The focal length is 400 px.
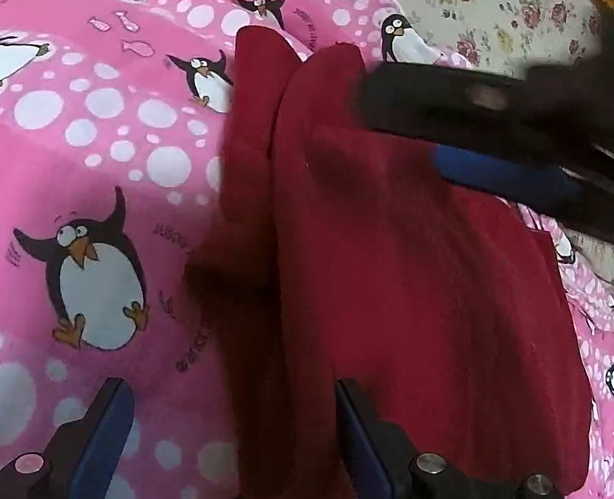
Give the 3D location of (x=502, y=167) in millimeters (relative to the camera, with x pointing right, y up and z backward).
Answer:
(77, 32, -138)

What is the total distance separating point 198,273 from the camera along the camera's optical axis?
5.24 inches

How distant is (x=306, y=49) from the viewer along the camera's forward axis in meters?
0.28

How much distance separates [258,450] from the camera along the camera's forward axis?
11.6cm

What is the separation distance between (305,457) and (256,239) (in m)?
0.07

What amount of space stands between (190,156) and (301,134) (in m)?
0.05

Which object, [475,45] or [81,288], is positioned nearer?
[81,288]

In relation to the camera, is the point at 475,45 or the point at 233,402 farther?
the point at 475,45

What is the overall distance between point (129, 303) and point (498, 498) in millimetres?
120

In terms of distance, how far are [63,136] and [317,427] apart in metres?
0.14

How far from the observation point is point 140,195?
141mm

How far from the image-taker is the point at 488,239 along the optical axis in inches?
11.16

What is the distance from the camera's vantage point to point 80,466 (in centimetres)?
6.1

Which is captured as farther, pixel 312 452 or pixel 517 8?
pixel 517 8

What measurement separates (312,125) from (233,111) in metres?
0.04

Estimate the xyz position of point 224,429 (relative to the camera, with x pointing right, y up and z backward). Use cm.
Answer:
(-2.6, -6.0, -12.0)

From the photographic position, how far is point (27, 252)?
0.10 m

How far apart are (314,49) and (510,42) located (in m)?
0.21

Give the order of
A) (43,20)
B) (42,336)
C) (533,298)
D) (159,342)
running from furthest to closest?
1. (533,298)
2. (43,20)
3. (159,342)
4. (42,336)

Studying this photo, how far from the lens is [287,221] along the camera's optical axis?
13.3cm

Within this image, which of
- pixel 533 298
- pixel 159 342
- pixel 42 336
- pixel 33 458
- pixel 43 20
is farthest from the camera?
pixel 533 298

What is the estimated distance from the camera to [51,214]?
11.6 cm

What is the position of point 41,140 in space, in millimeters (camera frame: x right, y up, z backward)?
(-99, 45, -123)
